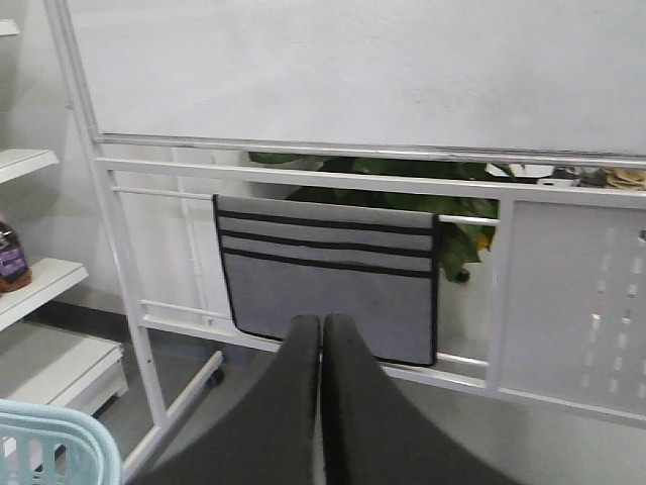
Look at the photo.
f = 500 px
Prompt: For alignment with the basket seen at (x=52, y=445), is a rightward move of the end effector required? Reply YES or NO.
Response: NO

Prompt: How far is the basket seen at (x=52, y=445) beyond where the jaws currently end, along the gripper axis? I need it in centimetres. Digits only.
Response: 16.9

